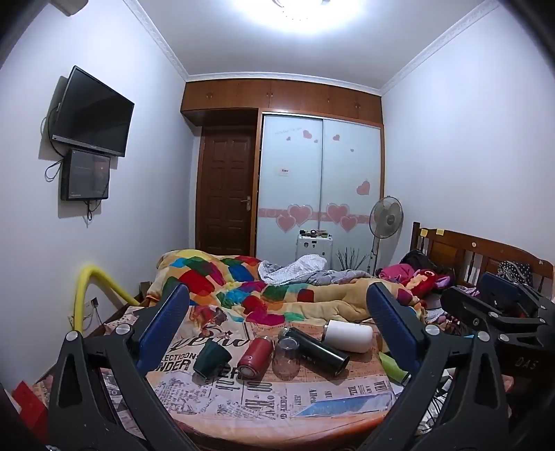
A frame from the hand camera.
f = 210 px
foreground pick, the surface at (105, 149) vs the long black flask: the long black flask
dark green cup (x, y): (212, 357)
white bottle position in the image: (349, 335)
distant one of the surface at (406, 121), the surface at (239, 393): the surface at (406, 121)
